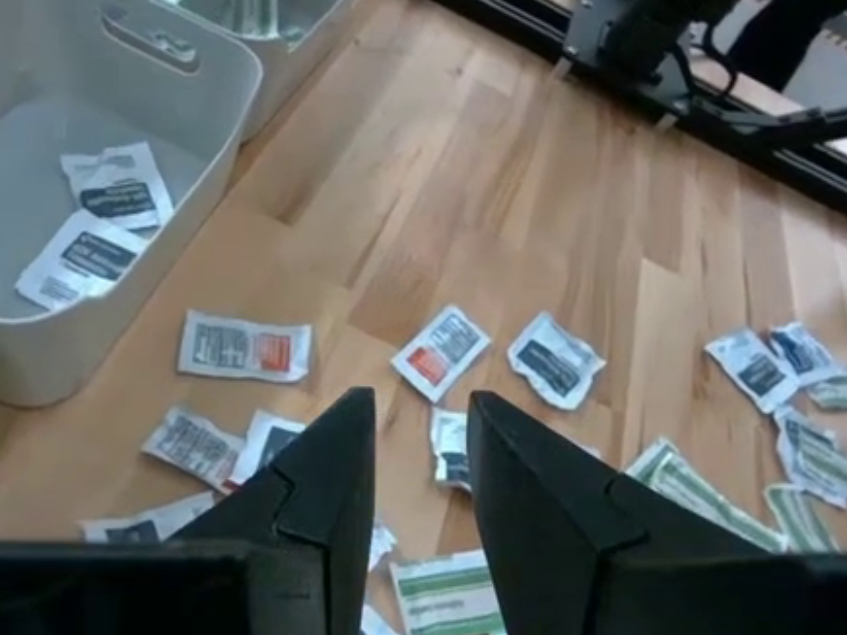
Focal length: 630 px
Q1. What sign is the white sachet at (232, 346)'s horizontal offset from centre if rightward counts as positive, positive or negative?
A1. Negative.

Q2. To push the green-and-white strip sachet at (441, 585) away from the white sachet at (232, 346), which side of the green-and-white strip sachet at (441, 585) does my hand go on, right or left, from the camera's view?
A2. Left.

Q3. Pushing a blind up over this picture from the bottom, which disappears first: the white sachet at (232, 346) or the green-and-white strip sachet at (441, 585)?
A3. The green-and-white strip sachet.

